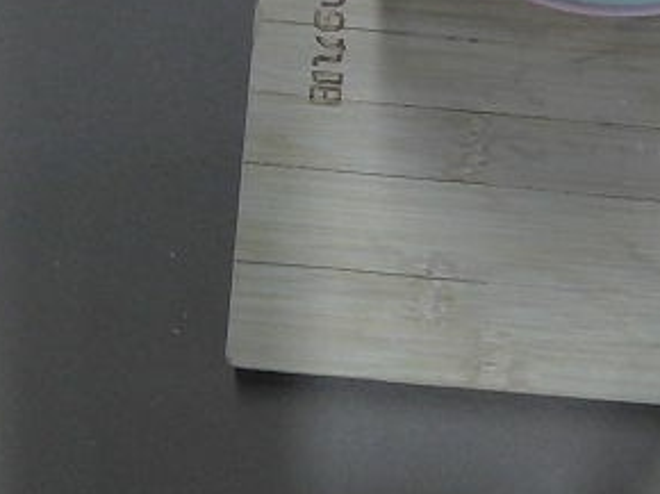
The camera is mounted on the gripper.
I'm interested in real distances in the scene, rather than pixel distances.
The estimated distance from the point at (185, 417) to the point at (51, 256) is 6.8 cm.
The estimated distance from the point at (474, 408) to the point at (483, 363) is 2.2 cm.
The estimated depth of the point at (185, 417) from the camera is 35.6 cm.
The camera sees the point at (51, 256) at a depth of 35.9 cm.
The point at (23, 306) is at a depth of 36.1 cm.
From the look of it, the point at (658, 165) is 31.6 cm from the camera.
